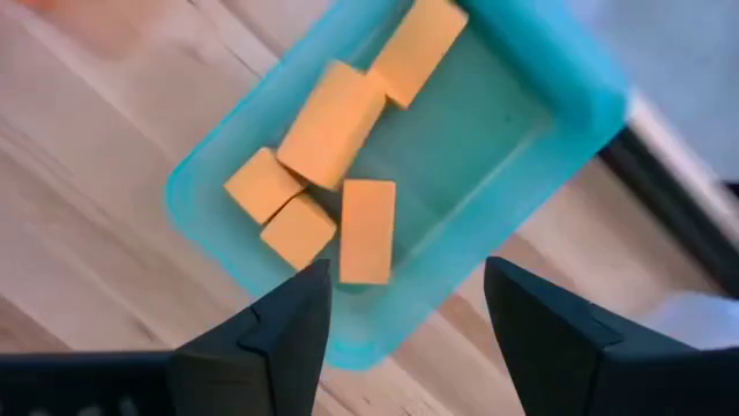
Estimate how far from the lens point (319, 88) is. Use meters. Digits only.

0.193

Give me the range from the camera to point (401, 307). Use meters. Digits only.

0.186

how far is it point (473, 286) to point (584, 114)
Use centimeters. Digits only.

11.9

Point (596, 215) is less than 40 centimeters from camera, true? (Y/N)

Y

